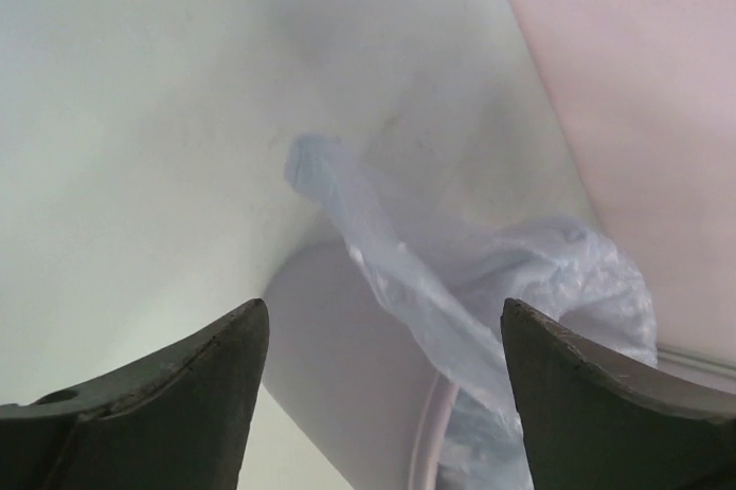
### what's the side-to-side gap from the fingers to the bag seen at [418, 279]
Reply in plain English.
Measured sideways from the fingers, the position of the bag is 1.6 cm right.

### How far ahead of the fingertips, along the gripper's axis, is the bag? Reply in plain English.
Measured along the approach axis, the fingertips are short of the bag by 4.3 cm.

